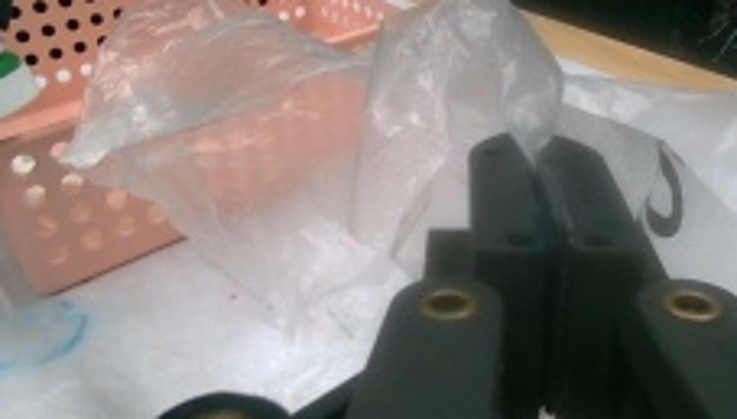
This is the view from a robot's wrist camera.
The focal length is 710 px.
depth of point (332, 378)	28.4cm.
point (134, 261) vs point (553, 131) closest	Point (553, 131).
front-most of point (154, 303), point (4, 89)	Point (4, 89).
